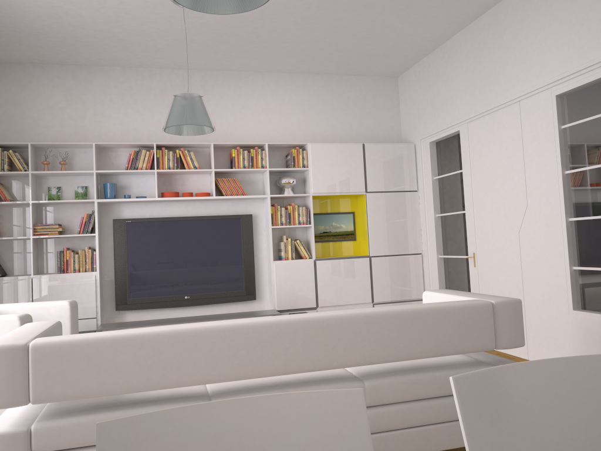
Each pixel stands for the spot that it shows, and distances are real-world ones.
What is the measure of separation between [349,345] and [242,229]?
410cm

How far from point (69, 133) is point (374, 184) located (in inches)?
150

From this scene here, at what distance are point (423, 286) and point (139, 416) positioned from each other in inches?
247

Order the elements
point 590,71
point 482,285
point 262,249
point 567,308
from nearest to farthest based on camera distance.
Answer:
point 590,71
point 567,308
point 482,285
point 262,249

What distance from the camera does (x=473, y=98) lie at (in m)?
5.66

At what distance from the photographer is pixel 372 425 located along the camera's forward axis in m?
2.55

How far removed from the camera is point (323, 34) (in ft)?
18.9

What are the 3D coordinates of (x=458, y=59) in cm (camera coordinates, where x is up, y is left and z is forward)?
(176, -179, 591)

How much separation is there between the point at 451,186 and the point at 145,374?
5.43m

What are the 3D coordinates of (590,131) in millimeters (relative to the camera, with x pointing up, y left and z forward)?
(673, -2338, 4201)

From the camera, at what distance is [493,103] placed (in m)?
5.32

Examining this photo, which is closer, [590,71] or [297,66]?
[590,71]

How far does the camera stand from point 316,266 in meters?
6.50

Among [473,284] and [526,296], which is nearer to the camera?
[526,296]

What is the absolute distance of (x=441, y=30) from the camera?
5807mm

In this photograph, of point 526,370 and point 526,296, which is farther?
point 526,296

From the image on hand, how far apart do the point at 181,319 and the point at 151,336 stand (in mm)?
3677

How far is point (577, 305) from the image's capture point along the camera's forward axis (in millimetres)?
4398

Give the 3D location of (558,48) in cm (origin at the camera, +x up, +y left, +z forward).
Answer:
(142, -220, 444)

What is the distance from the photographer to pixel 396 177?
6.85 metres

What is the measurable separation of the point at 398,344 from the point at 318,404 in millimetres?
1722

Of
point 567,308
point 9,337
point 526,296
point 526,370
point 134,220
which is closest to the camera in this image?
point 526,370

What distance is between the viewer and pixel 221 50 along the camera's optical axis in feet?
19.8
